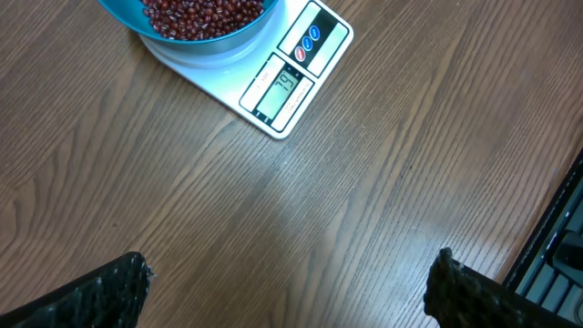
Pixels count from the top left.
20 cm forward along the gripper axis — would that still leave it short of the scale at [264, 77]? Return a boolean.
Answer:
true
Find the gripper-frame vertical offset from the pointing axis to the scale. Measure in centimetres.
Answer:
1.7 cm up
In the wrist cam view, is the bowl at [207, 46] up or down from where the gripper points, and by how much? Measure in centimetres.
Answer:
5.4 cm up
